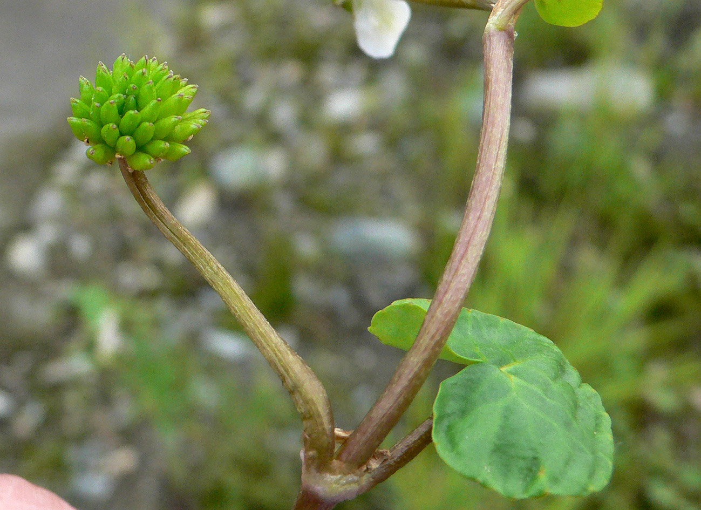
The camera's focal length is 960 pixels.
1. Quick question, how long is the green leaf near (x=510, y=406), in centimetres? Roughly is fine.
Best guess, 1 cm.
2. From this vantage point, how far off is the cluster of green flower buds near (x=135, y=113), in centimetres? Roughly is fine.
Its depth is about 4 cm.
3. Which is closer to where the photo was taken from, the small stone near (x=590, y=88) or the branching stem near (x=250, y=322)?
The branching stem, it seems.
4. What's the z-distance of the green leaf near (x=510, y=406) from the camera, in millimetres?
Its depth is about 34 mm.
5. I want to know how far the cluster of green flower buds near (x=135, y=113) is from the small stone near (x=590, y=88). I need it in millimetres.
My estimate is 169 mm.
